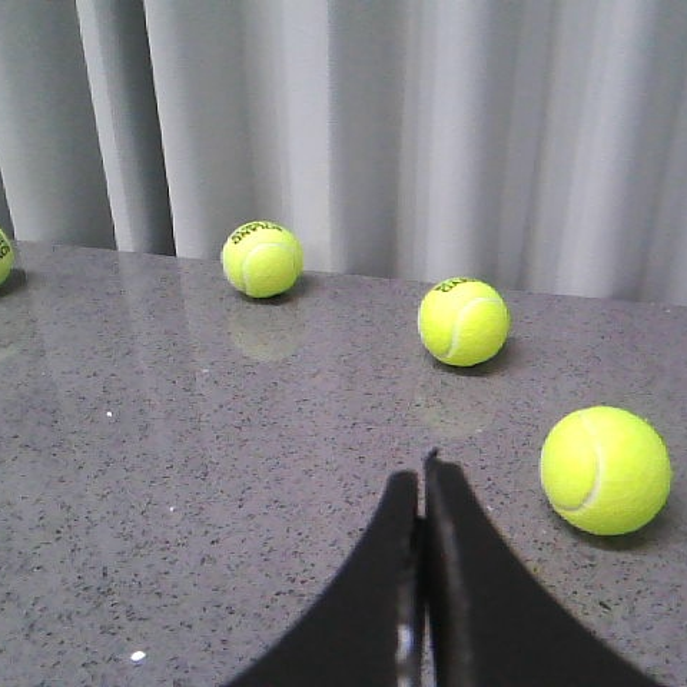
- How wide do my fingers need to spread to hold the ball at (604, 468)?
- 6.6 centimeters
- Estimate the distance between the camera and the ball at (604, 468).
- 35.0 centimeters
